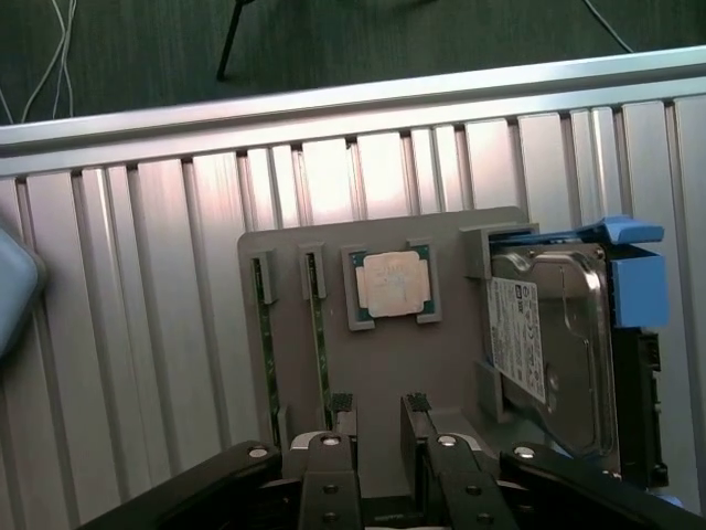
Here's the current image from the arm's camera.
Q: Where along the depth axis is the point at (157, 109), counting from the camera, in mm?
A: 311 millimetres.
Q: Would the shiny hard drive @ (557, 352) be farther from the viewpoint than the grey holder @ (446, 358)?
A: No.
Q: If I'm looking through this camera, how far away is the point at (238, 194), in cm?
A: 31.4 centimetres.
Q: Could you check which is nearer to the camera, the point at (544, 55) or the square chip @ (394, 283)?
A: The square chip @ (394, 283).
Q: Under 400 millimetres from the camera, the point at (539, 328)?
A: Yes.
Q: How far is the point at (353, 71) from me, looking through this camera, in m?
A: 1.109 metres.
